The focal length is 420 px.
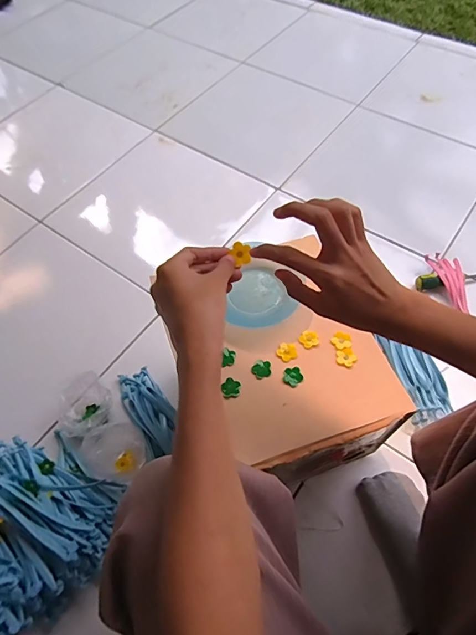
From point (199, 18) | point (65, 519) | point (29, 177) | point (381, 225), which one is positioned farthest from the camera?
point (381, 225)

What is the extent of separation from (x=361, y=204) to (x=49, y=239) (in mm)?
1778

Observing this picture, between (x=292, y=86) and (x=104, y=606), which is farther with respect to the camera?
(x=292, y=86)

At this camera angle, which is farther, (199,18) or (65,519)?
(199,18)

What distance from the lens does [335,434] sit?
449 mm

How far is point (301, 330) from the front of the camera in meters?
0.516

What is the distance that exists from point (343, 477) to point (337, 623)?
18.9 cm

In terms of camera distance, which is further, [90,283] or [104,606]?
[90,283]

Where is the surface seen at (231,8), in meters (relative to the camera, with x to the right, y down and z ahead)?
(-0.021, -0.996, 1.341)

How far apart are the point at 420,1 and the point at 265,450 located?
83.82 inches

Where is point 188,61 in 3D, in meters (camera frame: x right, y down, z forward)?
(-0.144, -0.741, 1.205)

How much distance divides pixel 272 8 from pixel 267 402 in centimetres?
142.4

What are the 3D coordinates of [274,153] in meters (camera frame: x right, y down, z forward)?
(0.118, -0.533, 1.354)

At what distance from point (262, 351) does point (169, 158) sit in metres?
0.710

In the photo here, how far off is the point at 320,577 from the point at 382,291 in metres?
0.454

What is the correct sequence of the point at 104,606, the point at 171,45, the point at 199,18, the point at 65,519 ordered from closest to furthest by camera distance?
the point at 104,606 → the point at 65,519 → the point at 171,45 → the point at 199,18

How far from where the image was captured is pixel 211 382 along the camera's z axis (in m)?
0.302

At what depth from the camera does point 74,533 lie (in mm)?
566

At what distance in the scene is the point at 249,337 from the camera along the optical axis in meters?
0.515

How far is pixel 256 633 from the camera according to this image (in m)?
0.253

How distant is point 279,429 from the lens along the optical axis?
0.456 m

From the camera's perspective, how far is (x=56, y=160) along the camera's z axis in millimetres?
1059

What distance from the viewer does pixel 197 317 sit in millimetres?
318
